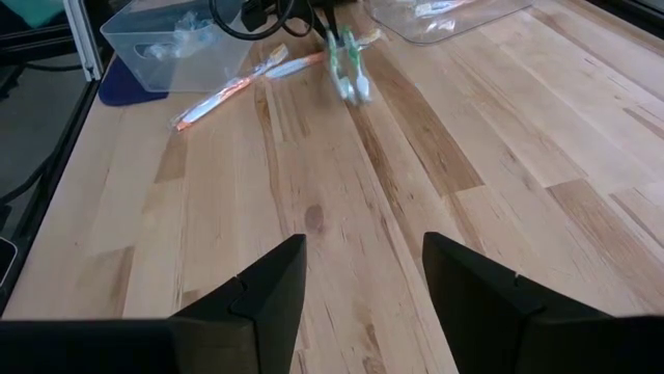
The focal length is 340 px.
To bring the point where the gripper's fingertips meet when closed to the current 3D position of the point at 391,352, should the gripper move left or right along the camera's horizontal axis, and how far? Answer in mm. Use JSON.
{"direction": "right", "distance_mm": 23}

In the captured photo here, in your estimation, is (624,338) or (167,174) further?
(167,174)

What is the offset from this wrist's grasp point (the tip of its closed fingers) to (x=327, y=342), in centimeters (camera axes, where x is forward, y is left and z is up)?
(11.2, 1.9, -8.4)

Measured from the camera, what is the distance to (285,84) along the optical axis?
428 millimetres

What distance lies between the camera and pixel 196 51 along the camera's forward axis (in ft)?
1.312

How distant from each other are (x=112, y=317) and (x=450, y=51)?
46.3 cm

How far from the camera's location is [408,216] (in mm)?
281

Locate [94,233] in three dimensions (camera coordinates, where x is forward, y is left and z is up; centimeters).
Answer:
(29.9, 22.0, -4.2)

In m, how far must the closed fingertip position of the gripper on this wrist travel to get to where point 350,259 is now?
0.155

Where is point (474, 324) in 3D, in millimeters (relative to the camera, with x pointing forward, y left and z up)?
(75, -30, -31)

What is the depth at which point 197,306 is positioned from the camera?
61mm

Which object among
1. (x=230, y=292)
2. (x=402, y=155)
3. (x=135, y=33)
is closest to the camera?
(x=230, y=292)

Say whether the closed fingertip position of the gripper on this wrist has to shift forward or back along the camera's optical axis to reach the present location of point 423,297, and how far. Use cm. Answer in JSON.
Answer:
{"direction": "forward", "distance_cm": 12.6}

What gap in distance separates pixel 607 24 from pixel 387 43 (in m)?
0.298

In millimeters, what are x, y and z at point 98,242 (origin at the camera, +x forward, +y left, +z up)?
(293, 212, -49)

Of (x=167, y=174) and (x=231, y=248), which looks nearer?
(x=231, y=248)

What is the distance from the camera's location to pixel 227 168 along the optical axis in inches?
13.33

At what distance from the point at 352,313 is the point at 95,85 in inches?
19.05

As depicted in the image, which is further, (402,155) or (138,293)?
(402,155)

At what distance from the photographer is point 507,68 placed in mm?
408

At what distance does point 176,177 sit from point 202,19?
32.3 centimetres

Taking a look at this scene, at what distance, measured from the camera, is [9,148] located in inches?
15.30

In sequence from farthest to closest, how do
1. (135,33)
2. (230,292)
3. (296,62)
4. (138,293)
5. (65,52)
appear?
(65,52) → (296,62) → (135,33) → (138,293) → (230,292)

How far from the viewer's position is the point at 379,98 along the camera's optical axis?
39.1 cm

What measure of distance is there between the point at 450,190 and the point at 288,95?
23.0 centimetres

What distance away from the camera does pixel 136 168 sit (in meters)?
0.351

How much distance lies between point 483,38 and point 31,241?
1.832 ft
